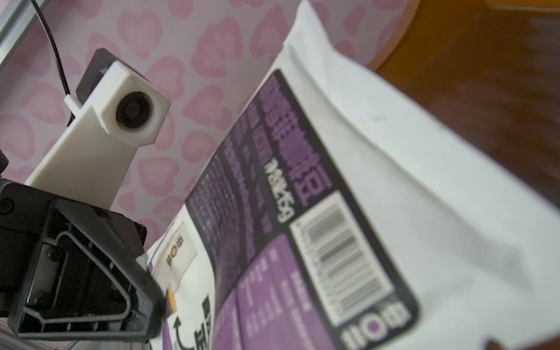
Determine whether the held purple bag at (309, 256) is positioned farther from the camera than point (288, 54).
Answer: no
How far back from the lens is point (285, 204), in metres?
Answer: 0.085
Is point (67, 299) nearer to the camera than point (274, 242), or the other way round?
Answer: point (274, 242)
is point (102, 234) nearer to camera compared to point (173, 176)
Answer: yes
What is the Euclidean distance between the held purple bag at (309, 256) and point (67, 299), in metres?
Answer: 0.131
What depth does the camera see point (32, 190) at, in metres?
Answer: 0.146
